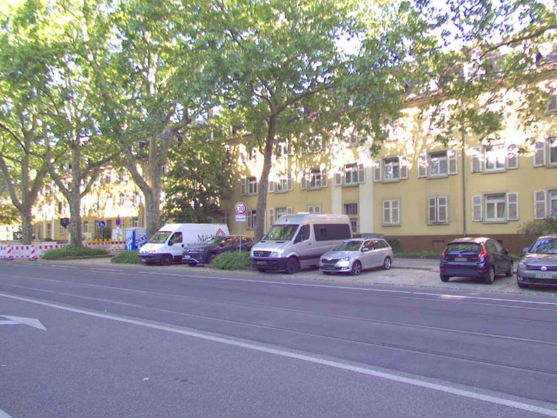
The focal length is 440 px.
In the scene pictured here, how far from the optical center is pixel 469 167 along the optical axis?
86.4 feet

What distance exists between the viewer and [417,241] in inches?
1115

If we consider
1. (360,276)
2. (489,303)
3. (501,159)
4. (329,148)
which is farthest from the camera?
(329,148)

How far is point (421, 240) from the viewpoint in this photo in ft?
92.5

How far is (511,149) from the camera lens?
24785 millimetres

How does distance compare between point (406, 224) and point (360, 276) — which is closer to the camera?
point (360, 276)

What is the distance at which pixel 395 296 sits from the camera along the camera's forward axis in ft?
34.4

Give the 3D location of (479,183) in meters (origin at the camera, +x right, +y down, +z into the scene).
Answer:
(12.28, -1.54, 25.98)

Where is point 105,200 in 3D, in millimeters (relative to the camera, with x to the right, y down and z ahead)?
(-21297, -1037, 55411)

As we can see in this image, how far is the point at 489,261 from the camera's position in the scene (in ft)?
44.3

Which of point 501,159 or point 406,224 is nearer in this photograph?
point 501,159

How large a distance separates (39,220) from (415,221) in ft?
200

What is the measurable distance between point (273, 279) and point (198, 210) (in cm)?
2383

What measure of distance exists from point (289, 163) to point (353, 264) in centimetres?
2003

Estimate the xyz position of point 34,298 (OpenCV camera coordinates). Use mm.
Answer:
(-6149, 2194, 11281)

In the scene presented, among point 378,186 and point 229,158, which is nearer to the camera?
point 378,186

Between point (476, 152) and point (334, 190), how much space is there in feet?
34.8

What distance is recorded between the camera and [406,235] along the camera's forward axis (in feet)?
95.1

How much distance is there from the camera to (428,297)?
398 inches

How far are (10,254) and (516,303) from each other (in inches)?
1450

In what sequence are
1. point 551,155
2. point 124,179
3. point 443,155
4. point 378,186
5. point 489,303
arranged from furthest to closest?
point 124,179, point 378,186, point 443,155, point 551,155, point 489,303

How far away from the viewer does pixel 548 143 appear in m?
23.7

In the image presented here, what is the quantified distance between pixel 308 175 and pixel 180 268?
591 inches
